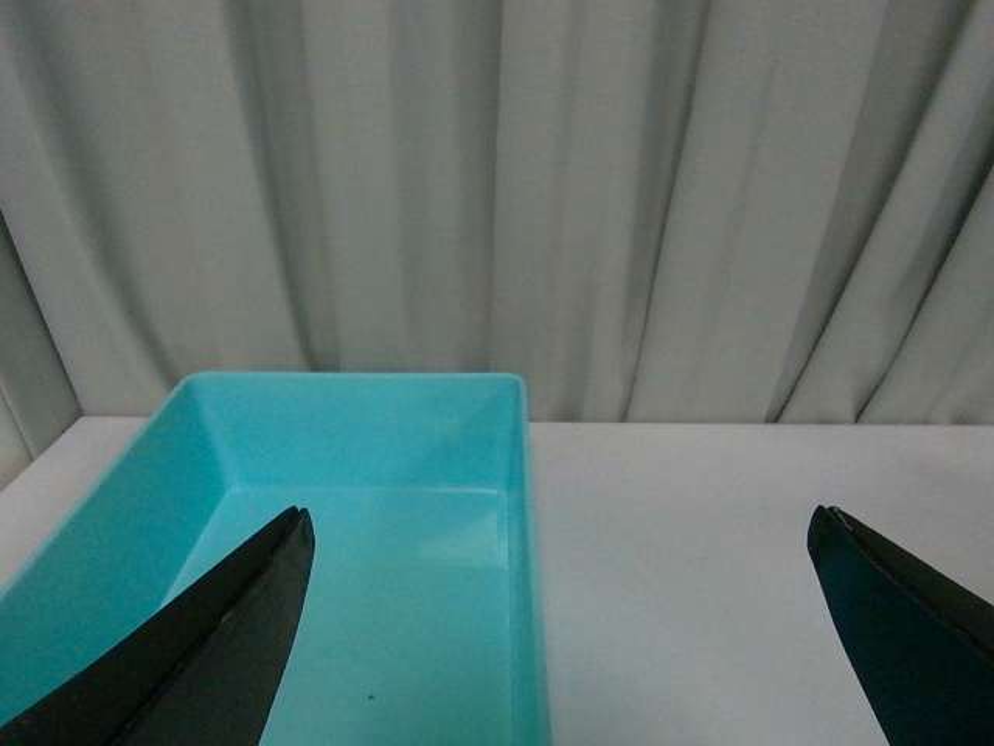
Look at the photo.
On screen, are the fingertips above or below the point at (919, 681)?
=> above
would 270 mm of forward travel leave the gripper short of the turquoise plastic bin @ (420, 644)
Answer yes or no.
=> no
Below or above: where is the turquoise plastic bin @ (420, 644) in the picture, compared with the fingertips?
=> below
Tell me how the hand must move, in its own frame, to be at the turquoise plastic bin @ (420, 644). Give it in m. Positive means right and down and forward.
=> -0.055, 0.255, 0.167
